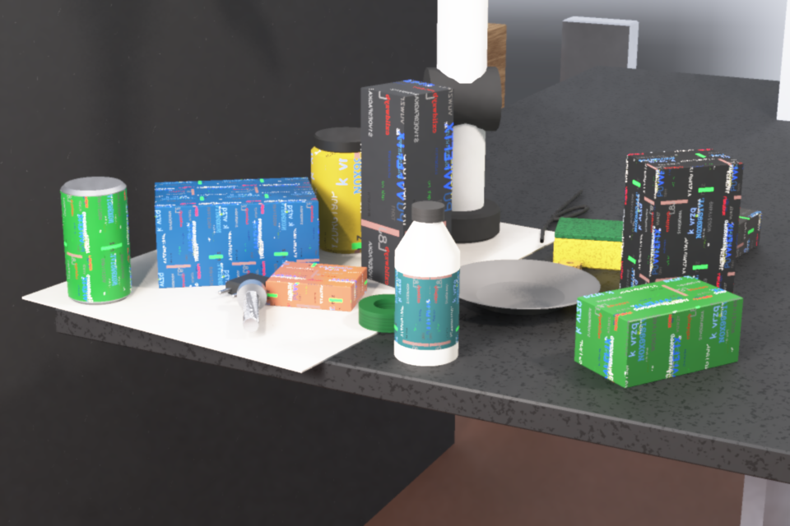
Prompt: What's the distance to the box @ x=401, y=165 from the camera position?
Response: 1.44m

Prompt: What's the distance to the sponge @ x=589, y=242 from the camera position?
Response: 1.56m

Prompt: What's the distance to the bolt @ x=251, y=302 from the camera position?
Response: 1.38m

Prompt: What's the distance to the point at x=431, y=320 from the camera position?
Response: 1.27m

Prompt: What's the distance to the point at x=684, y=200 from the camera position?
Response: 1.36m

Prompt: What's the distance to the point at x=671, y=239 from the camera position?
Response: 1.37m

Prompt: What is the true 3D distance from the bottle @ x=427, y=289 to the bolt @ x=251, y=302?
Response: 0.21m

